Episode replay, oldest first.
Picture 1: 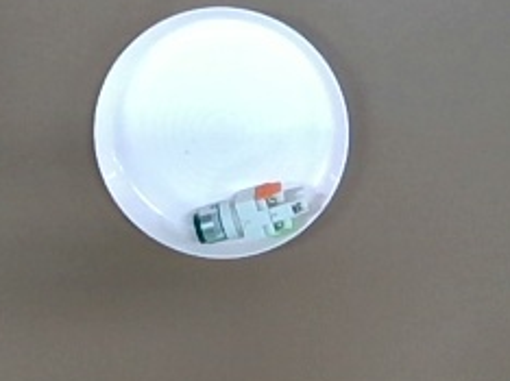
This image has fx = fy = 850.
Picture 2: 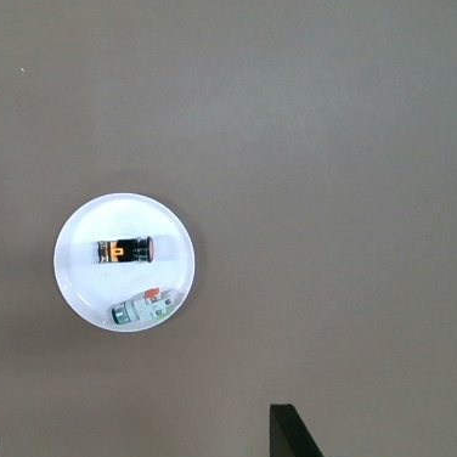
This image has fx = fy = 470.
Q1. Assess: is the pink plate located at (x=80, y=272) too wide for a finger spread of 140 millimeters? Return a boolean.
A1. true

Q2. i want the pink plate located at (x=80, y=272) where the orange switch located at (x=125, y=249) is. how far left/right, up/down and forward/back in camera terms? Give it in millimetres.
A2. right: 63 millimeters, up: 31 millimeters and back: 31 millimeters

